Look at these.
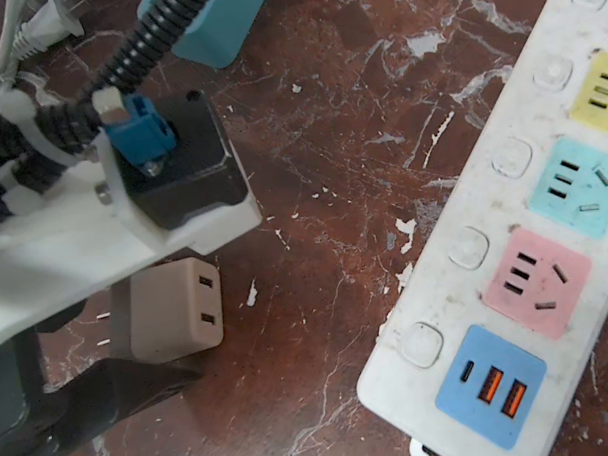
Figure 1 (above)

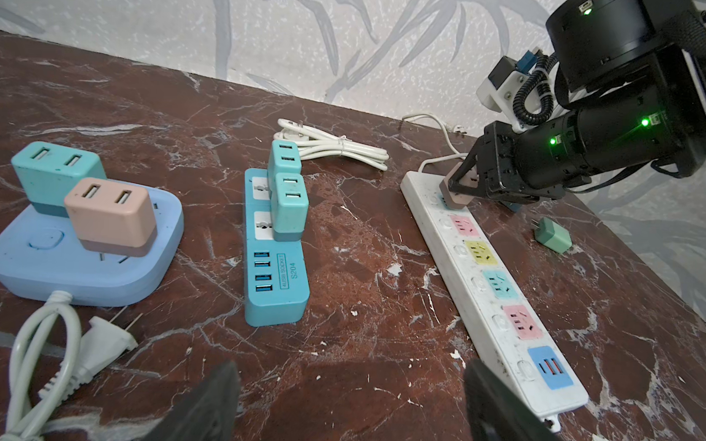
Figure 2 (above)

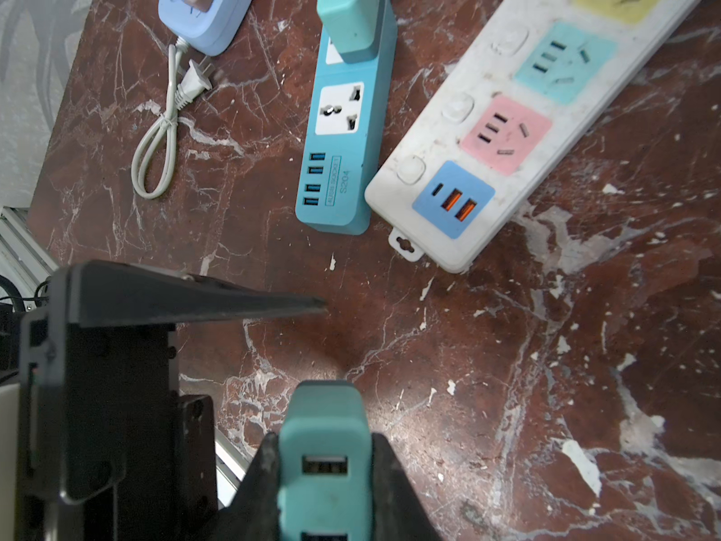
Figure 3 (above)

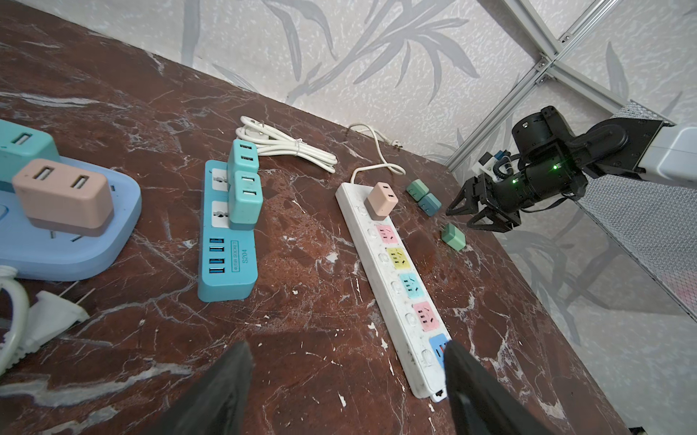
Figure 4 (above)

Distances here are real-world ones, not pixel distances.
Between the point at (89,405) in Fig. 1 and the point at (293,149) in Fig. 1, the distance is 15 cm.
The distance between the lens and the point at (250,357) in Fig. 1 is 27 cm.
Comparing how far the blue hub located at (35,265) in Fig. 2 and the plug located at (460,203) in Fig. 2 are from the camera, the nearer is the blue hub.
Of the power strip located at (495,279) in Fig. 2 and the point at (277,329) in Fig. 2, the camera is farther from the power strip located at (495,279) in Fig. 2.
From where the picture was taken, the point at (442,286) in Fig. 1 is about 20 cm away.
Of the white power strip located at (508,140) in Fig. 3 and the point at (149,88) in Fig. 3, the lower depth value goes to the white power strip located at (508,140) in Fig. 3.
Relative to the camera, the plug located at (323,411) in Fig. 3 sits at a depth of 9 cm.
